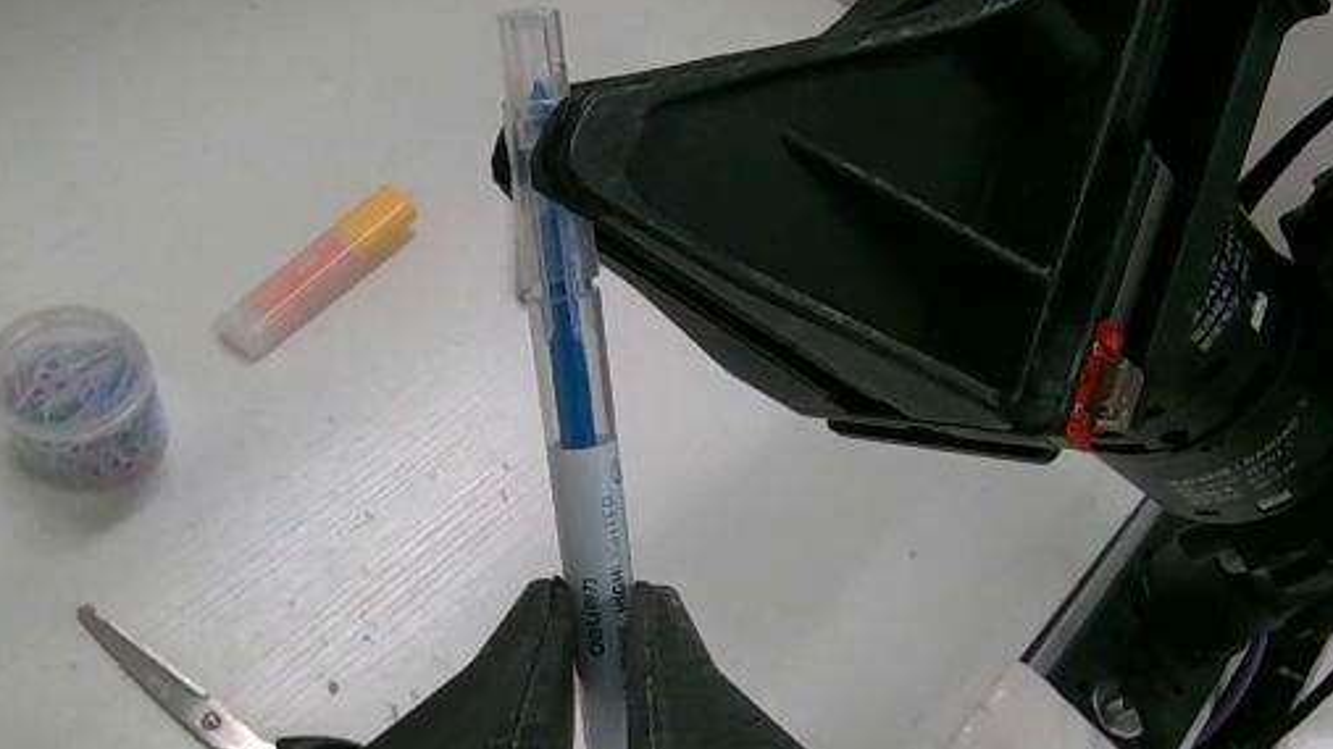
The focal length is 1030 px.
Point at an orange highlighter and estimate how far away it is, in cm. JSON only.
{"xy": [361, 240], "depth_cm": 50.4}
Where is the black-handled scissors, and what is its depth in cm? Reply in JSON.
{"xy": [232, 739], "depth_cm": 39.8}
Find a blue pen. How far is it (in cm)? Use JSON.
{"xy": [566, 303], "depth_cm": 13.2}
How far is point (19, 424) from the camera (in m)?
0.387
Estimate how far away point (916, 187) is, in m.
0.156
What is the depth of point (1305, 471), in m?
0.233
